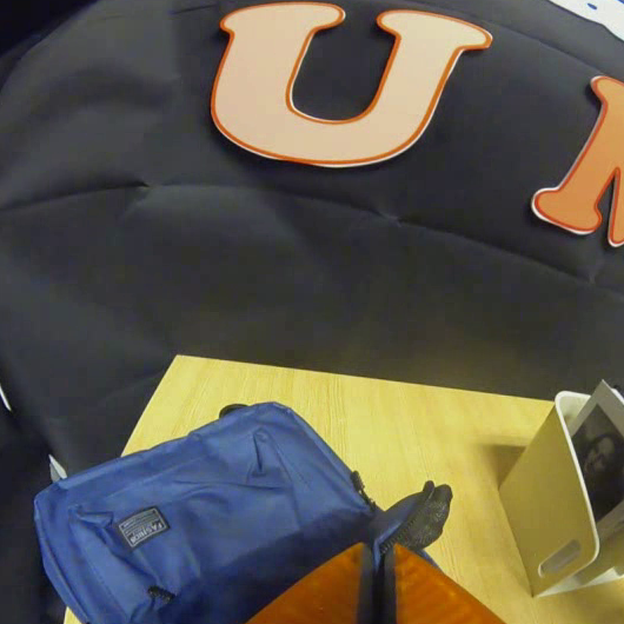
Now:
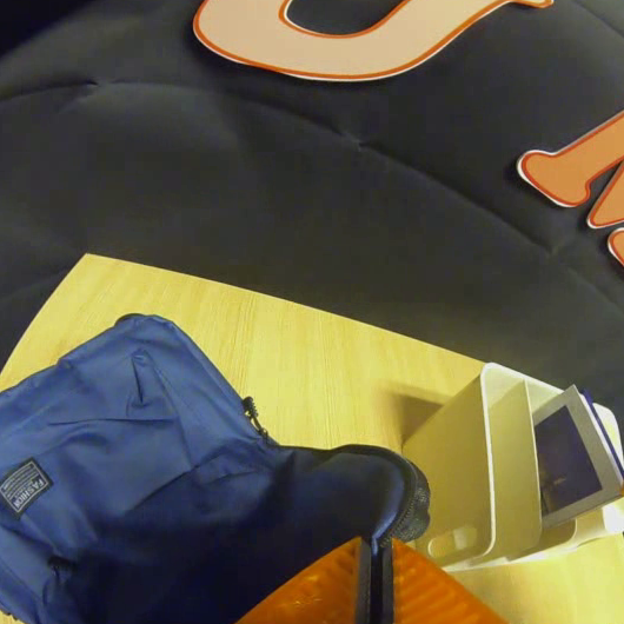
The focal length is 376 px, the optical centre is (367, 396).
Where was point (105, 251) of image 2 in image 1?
[195, 351]
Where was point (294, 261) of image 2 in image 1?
[369, 338]
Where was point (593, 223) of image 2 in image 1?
[615, 241]
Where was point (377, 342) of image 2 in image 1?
[460, 399]
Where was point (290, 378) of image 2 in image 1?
[385, 447]
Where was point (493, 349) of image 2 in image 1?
[566, 384]
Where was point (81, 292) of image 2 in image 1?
[182, 390]
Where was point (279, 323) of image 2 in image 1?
[368, 395]
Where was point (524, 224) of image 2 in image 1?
[557, 260]
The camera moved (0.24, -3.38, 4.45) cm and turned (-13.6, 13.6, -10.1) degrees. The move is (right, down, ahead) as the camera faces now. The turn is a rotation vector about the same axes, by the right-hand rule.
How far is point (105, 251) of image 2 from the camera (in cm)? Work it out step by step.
Match in image 1: (195, 351)
Lens distortion: too large to triangulate
Depth ≈ 42.1 cm
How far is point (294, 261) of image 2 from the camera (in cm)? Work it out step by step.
Match in image 1: (369, 338)
Lens distortion: too large to triangulate
Depth ≈ 50.1 cm
